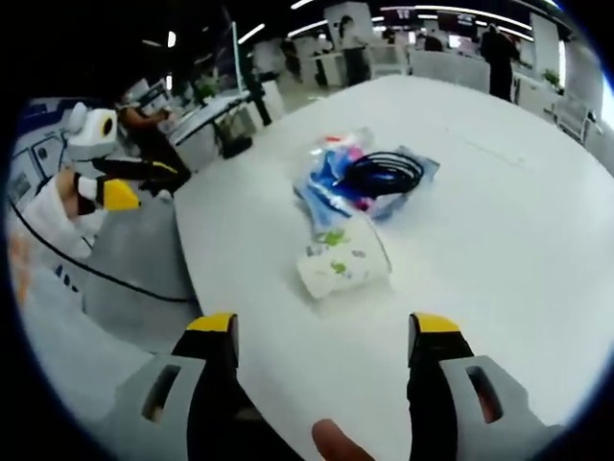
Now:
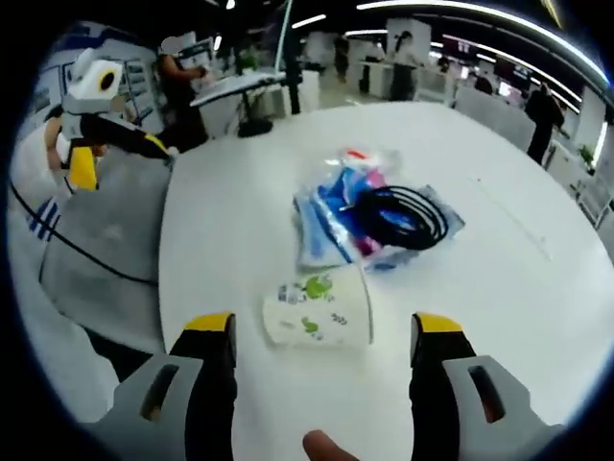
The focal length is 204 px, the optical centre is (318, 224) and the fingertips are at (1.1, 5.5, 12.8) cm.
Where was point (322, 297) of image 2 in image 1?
[340, 242]
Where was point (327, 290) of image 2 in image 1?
[342, 235]
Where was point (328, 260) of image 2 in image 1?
[336, 224]
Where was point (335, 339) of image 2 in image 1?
[362, 273]
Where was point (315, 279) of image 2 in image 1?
[330, 232]
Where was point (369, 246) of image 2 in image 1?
[365, 203]
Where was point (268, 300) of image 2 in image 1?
[299, 258]
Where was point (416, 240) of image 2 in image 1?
[401, 187]
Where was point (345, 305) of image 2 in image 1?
[360, 242]
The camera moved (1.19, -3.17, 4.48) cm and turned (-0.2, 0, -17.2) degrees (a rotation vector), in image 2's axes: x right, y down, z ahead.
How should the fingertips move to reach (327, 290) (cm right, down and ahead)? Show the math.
Same point in image 1: (342, 235)
Lens distortion: small
Without the rotation = (342, 235) rotated by (0.2, 0, 17.2) degrees = (338, 241)
Shift in y = 241 - 290 = -49 px
Pixels from centre = 241 - 224 = 17 px
Depth = (focal length · move down - pixels from centre · move ahead) / shift = (204 · (-3.17) - 17 · 4.48) / (-49) = (-646.68 - 76.16) / (-49) = -722.84 / (-49) = 14.8 cm
Right of the camera ≈ 0.7 cm
Down from the camera ≈ 5.0 cm
From the fingertips = (right, down, depth) - fingertips = (0.7, 5.0, 14.8) - (1.1, 5.5, 12.8) = (-0.4, -0.5, 2.0) cm
If I closed now, would that point be between the fingertips? no
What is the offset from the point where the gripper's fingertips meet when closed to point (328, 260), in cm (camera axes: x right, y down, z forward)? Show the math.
Same point in image 1: (336, 224)
Lens distortion: small
Without the rotation = (336, 224) rotated by (0.2, 0, 17.2) degrees = (335, 229)
Shift in y = 229 - 260 = -31 px
Pixels from centre = 229 - 224 = 5 px
Depth = (focal length · move down - pixels from centre · move ahead) / shift = (204 · (-3.17) - 5 · 4.48) / (-31) = (-646.68 - 22.4) / (-31) = -669.08 / (-31) = 21.6 cm
Right of the camera = (x - centre x) · depth / focal length = (328 - 318) · 21.6 / 204 = 1.1 cm
Down from the camera = (y - centre y) · depth / focal length = (260 - 224) · 21.6 / 204 = 3.8 cm
From the fingertips = (right, down, depth) - fingertips = (1.1, 3.8, 21.6) - (1.1, 5.5, 12.8) = (0.0, -1.7, 8.8) cm
If I closed now, would that point be between the fingertips? no
